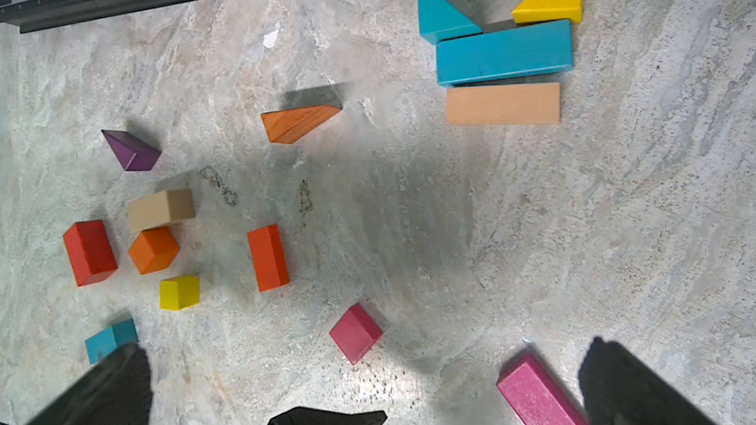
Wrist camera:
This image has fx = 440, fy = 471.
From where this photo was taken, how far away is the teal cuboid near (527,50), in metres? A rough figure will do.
0.29
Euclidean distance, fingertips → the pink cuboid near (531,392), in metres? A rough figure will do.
0.24
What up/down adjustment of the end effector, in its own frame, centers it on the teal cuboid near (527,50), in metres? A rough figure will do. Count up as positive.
0.01
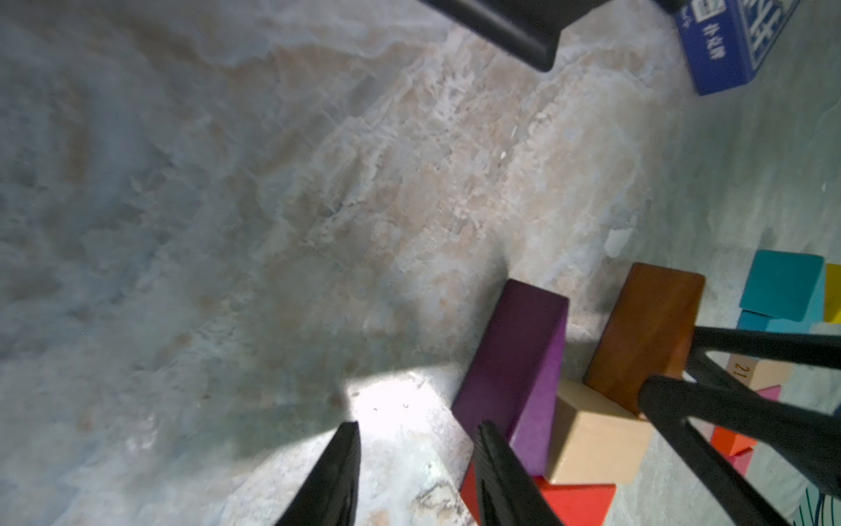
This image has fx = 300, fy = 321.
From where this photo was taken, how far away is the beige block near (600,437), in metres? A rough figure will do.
0.12
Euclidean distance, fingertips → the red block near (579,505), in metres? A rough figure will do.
0.08
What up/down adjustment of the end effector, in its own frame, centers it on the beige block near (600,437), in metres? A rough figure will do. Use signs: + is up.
-0.02
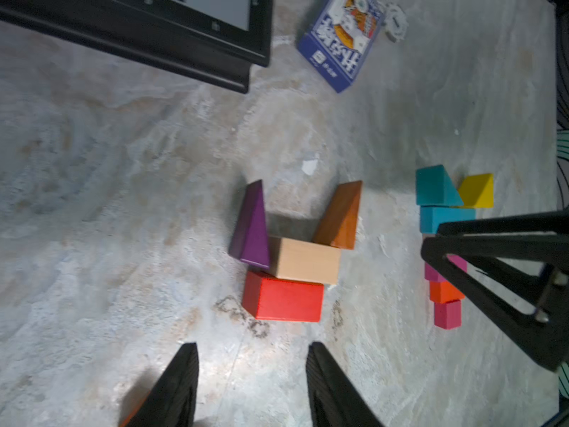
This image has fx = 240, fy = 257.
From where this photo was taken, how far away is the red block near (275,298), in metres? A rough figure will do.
0.18
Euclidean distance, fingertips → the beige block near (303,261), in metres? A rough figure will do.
0.10
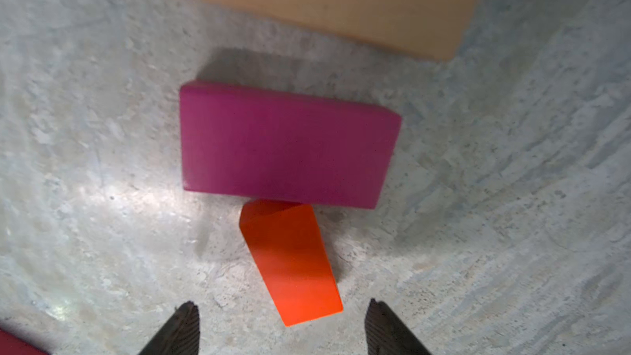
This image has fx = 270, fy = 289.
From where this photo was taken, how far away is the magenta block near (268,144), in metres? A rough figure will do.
0.08
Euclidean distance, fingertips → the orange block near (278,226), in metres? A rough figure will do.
0.04
